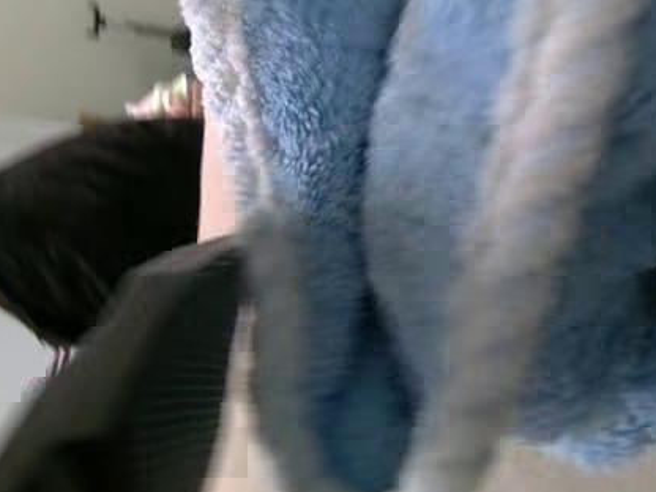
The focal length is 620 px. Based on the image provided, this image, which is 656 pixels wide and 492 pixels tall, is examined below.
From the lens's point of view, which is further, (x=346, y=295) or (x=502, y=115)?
(x=346, y=295)

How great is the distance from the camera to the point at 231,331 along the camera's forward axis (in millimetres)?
91

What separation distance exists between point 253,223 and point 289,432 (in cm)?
3.0

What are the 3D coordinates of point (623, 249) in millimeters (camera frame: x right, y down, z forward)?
(37, 1, 75)

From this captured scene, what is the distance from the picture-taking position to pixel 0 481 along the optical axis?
0.187 feet

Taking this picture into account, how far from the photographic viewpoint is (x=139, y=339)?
0.07 meters

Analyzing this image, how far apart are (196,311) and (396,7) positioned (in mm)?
52

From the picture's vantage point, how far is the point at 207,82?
0.10 meters

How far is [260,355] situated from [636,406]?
5.5 centimetres

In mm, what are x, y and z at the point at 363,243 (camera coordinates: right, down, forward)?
(5, 0, 92)

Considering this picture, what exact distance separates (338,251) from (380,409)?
0.02 metres

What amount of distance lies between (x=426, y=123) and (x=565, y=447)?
0.05 metres

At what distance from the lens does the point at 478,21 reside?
0.07m

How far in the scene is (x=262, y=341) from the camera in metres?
0.09

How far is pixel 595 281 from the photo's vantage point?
0.252 ft

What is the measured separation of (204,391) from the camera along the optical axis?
3.23 inches

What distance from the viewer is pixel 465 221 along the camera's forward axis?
0.07 metres

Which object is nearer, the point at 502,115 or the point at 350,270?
the point at 502,115

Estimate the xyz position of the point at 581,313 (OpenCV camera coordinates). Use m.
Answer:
(0.033, 0.009, 0.078)
